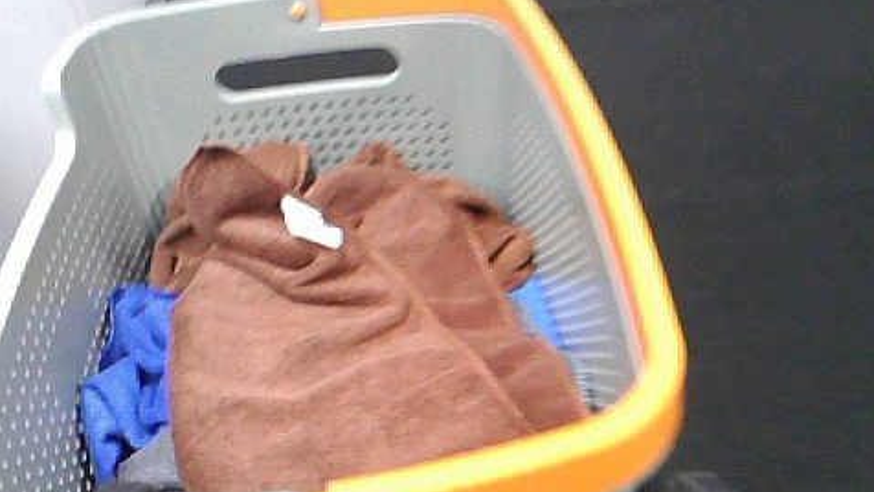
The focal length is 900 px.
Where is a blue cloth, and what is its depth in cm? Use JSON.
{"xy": [125, 373], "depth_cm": 46.6}
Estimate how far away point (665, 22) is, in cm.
85.7
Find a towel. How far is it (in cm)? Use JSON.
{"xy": [355, 336], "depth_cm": 46.1}
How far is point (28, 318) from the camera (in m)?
0.413
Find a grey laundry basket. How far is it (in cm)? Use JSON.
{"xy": [557, 162], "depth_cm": 44.1}
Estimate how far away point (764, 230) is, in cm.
61.7
